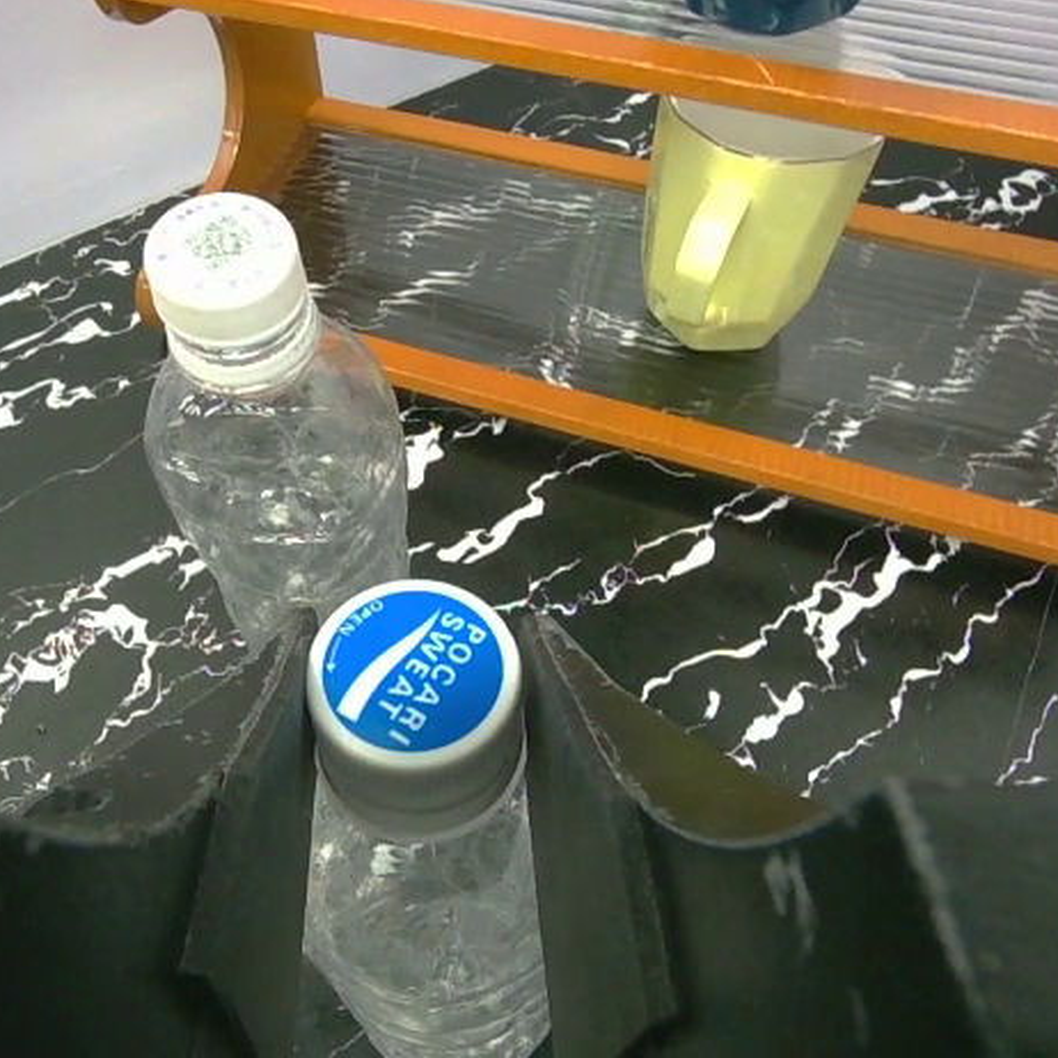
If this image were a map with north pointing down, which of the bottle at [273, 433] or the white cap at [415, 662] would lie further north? The white cap.
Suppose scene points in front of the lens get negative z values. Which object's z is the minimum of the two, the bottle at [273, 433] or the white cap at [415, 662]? The bottle.
